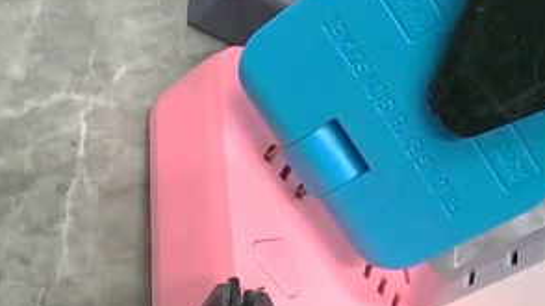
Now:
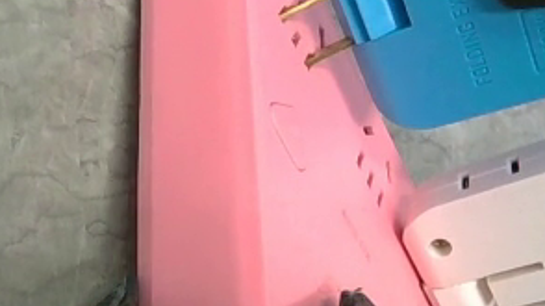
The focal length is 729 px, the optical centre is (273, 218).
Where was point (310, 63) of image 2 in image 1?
moved
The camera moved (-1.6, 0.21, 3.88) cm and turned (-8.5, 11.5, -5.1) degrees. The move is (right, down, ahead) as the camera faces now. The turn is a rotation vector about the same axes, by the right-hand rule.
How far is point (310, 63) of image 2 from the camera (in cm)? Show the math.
Match in image 1: it moved, so can't triangulate
Depth ≈ 16.9 cm
